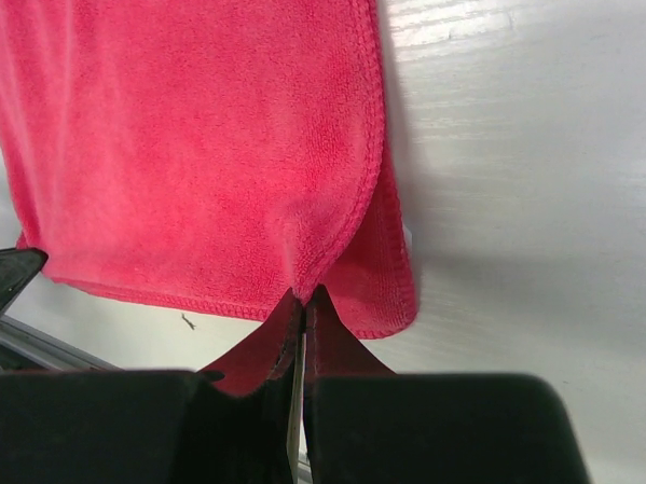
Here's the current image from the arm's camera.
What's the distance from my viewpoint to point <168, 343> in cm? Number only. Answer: 28.2
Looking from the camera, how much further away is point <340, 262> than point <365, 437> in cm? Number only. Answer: 13.3
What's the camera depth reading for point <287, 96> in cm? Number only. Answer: 15.5
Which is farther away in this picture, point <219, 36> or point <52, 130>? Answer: point <52, 130>
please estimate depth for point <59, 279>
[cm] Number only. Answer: 30.3
